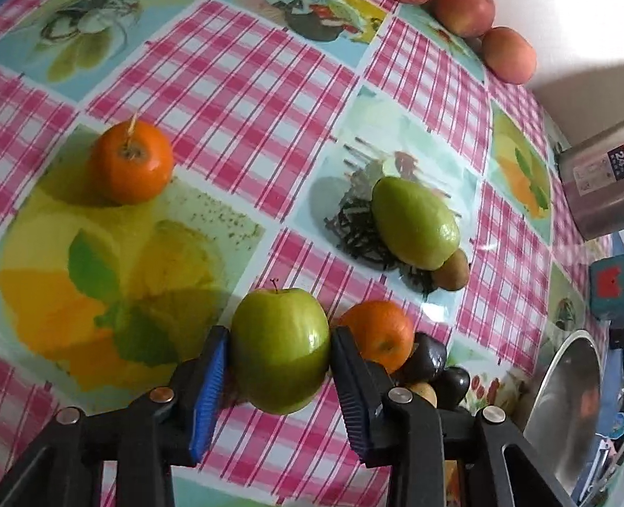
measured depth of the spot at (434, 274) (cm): 17
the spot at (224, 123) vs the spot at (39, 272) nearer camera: spot at (39, 272)
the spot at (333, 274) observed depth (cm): 16
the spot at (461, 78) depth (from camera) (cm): 25
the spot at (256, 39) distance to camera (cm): 17
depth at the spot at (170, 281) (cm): 13
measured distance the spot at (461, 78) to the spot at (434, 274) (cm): 21
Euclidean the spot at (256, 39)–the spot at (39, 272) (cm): 18
